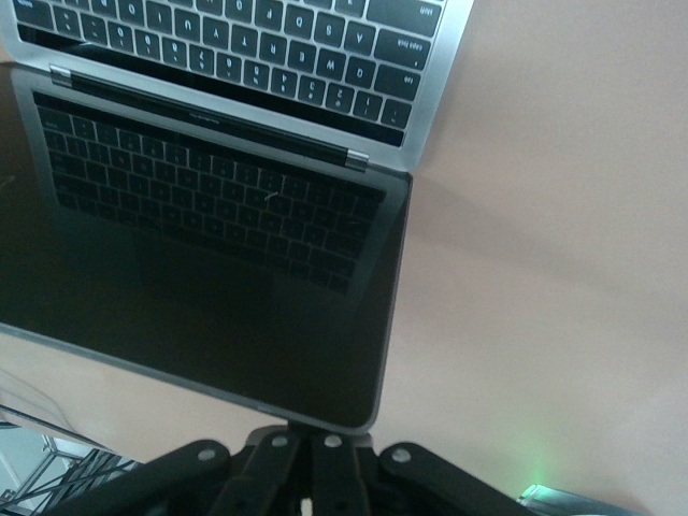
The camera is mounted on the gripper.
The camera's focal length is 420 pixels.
Compare the depth of pixel (156,139) and pixel (166,314); which is closer to the camera?
a) pixel (166,314) b) pixel (156,139)
a) pixel (166,314)
How much is the distance from the screen at pixel (216,280) to pixel (166,314)?
a) 2.6 cm b) 4.7 cm
a) 2.6 cm
What's the camera depth reading for the screen at pixel (216,280)?
a) 36.2 cm b) 17.0 cm
b) 17.0 cm
Can you tell how far pixel (201,499) is from the camera?
a) 10.4 cm b) 19.2 cm c) 35.5 cm d) 65.7 cm
a) 10.4 cm
Camera distance of pixel (433,272)?
a) 21.3 cm b) 33.8 cm
b) 33.8 cm
